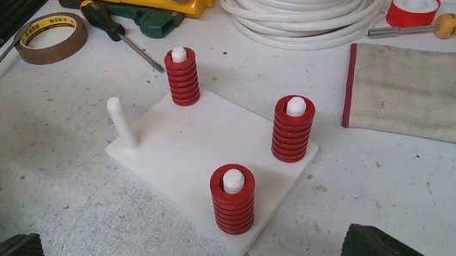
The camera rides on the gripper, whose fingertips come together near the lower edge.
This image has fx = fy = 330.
Operator: how much to move the arm left or right and up or down so it lines up with the screwdriver near (95, 13)
Robot: left: 13.1 centimeters, up: 1.1 centimeters
Operator: In this wrist-cam shot, is the tape roll near (64, 49) right of the fingers?
Robot: no
Operator: Does the TCP fall short of the tape roll near (64, 49) after 20 centimeters along its heading?
Robot: yes
Operator: By how much should the gripper move forward to bring its tips level with the screwdriver near (95, 13)?
Robot: ~41.4 centimeters
